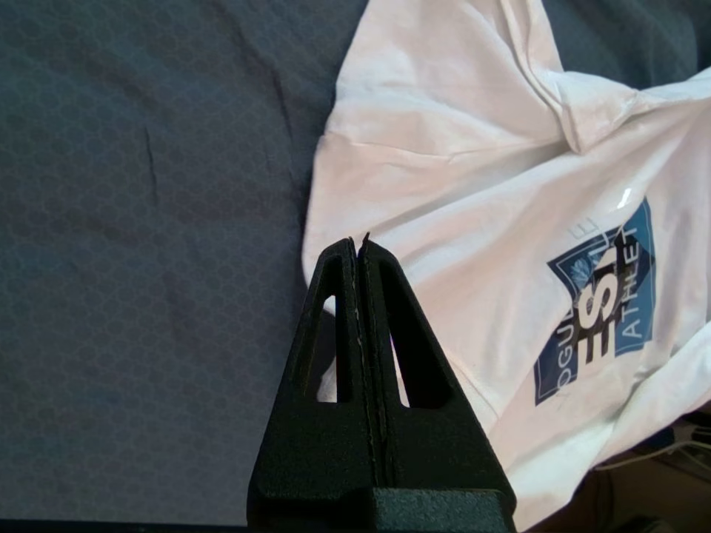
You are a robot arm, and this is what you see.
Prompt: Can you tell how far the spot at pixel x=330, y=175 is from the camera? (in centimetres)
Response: 23.8cm

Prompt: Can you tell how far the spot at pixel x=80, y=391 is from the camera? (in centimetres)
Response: 19.5cm

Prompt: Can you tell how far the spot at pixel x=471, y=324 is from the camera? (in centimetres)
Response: 30.2cm

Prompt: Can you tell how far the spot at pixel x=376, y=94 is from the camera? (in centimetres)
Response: 24.5cm

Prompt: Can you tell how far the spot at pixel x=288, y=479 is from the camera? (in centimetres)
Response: 6.9cm

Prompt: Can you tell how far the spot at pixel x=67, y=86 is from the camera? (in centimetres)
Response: 18.6cm

